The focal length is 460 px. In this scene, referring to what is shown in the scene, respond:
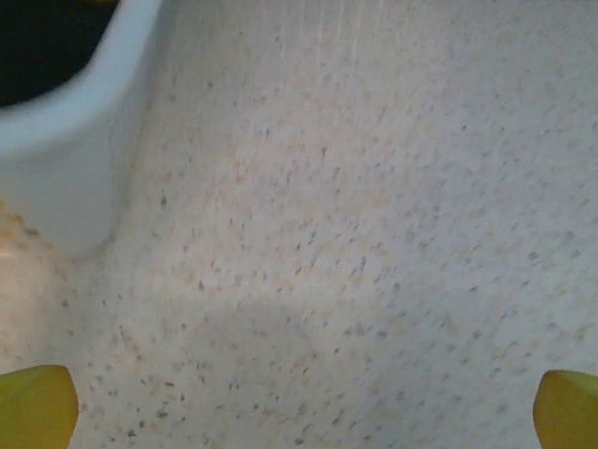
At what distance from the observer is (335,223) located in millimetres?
236

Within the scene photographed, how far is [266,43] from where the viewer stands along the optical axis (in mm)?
344

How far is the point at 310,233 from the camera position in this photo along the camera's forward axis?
0.760 feet

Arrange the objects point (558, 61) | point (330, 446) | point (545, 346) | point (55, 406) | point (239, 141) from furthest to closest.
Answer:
point (558, 61), point (239, 141), point (545, 346), point (330, 446), point (55, 406)

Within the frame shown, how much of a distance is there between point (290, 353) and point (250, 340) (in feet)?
0.06

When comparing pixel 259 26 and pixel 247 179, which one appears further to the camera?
pixel 259 26

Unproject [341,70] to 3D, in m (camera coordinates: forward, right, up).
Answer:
(0.324, 0.030, 0.108)

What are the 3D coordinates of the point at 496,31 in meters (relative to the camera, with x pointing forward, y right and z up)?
(0.367, 0.158, 0.154)

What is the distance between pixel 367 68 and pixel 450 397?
23.1 centimetres

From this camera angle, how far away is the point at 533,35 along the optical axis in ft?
1.20

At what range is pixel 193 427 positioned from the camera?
17.2cm

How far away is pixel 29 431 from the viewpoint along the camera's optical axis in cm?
8.0

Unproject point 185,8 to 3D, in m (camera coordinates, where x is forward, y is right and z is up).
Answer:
(0.374, -0.092, 0.176)

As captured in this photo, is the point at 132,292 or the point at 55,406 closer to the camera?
the point at 55,406

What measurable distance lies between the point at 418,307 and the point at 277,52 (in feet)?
0.72

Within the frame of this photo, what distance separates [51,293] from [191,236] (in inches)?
2.65

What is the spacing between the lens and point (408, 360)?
19.1 centimetres

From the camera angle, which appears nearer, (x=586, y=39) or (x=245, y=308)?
(x=245, y=308)

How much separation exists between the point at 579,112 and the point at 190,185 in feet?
0.84

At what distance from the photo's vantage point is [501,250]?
0.749 feet

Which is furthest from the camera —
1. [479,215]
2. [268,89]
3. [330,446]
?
[268,89]

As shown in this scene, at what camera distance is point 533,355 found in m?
0.19

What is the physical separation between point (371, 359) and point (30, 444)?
0.14 m
